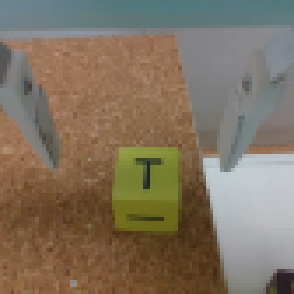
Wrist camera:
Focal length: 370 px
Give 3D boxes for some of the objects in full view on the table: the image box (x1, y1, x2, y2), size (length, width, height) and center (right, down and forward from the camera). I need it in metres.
yellow letter cube: [112, 147, 182, 231], [0.035, 0.034, 0.035], [0.001, 0.025, 0.207] m

